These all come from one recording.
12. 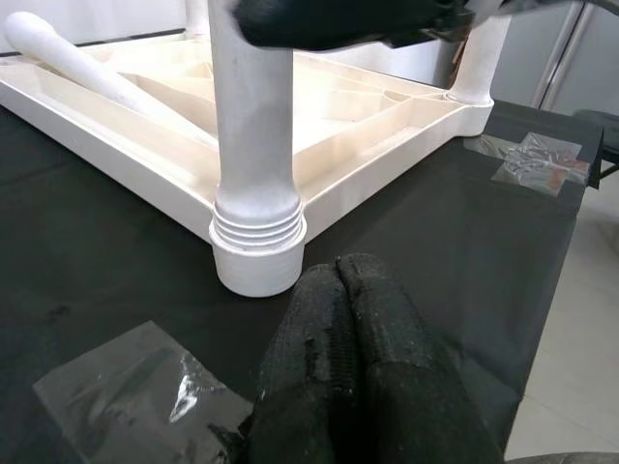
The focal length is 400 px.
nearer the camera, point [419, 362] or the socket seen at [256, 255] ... point [419, 362]
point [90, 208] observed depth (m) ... 0.293
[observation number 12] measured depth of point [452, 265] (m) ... 0.284
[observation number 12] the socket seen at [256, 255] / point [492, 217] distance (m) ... 0.226
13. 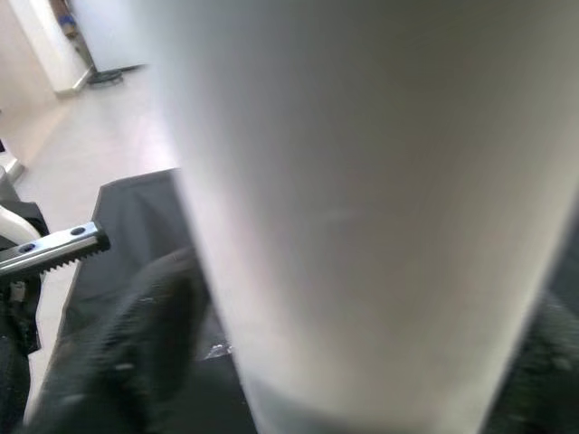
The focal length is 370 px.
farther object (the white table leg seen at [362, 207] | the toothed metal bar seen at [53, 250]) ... toothed metal bar
